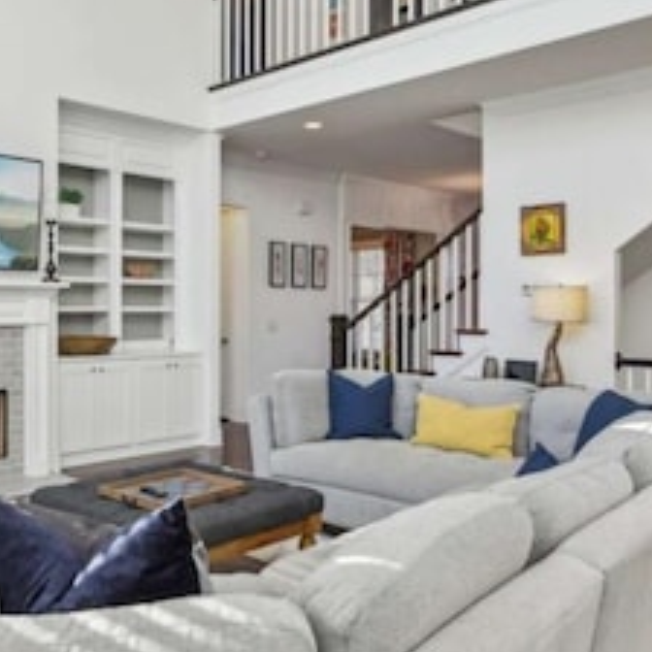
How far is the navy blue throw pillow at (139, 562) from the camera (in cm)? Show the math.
Edge pixels: (55, 608), (205, 581)
Actual span ≈ 24.9 cm
Span in pixels = √((205 − 55)² + (608 − 581)²) = 152 px
Focal length ≈ 820 px
Distance = focal length × actual span / span in pixels = 820 × 24.9 / 152 = 134.3 cm
